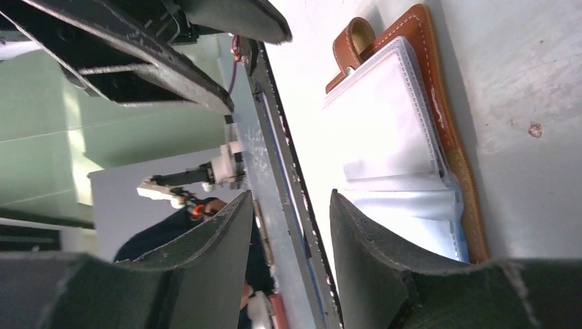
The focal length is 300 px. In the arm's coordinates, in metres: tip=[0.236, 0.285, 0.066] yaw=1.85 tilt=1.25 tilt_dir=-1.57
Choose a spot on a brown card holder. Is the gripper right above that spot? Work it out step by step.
Brown card holder: pixel (356, 44)
Where the gripper would land: (378, 177)
Gap right in the picture ≈ -0.036 m
Gap up in the picture ≈ 0.062 m
Picture right, in the arm's axes = (cos(yaw), sin(yaw)) = (cos(1.85), sin(1.85)) = (-0.276, 0.961)
Picture up, in the arm's axes = (-sin(yaw), cos(yaw)) = (-0.961, -0.276)
Move = gap right × picture right + gap up × picture up = -0.036 × (-0.276, 0.961) + 0.062 × (-0.961, -0.276) = (-0.050, -0.052) m
New position = tip + move = (0.236, 0.285) + (-0.050, -0.052) = (0.186, 0.233) m
Length of the move = √((-0.050)² + (-0.052)²) = 0.072 m
Lined up (within 0.02 m)? 0.072 ≥ 0.02, so no
